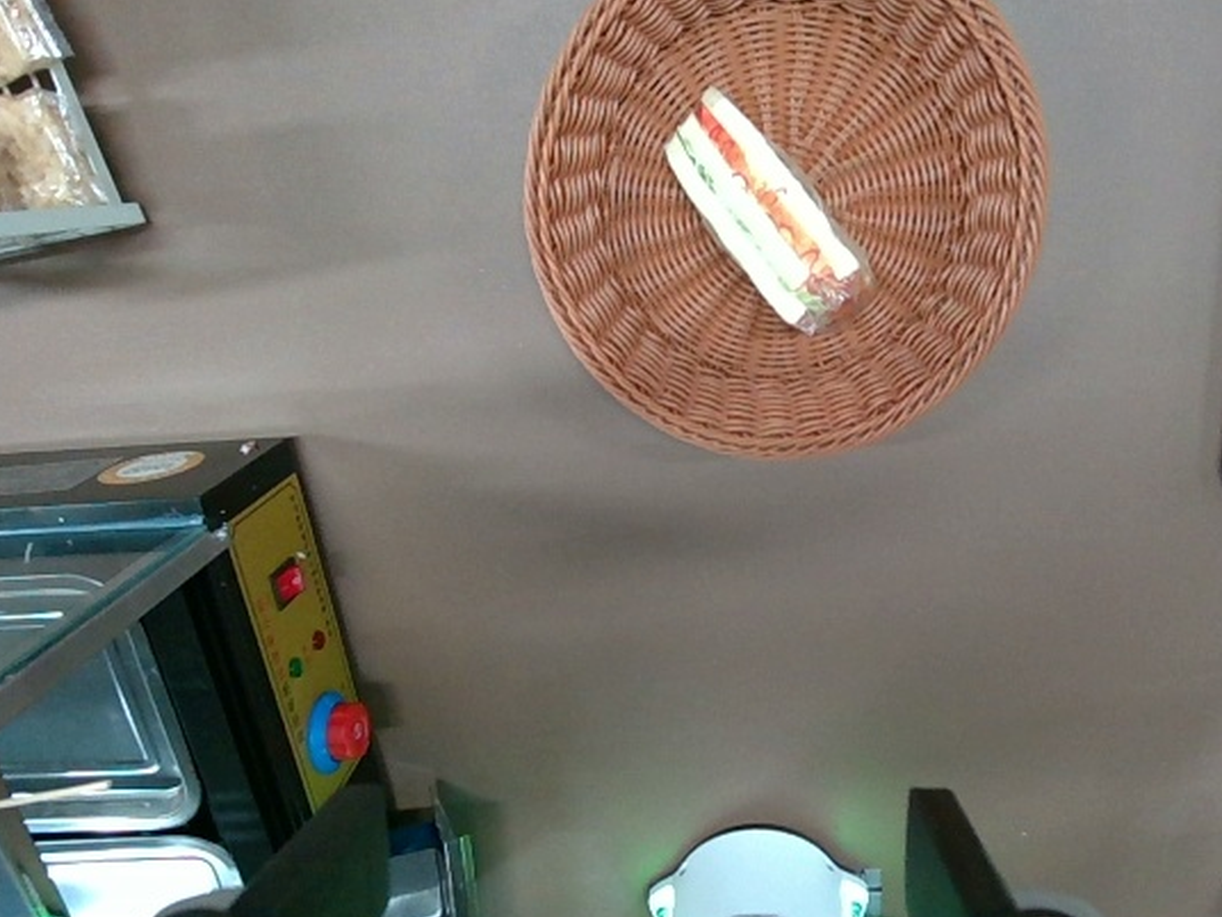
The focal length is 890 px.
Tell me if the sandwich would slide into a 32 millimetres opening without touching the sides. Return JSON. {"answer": false}
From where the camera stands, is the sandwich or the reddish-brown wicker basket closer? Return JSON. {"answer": "sandwich"}
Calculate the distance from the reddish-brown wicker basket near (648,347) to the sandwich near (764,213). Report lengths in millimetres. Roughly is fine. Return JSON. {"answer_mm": 135}
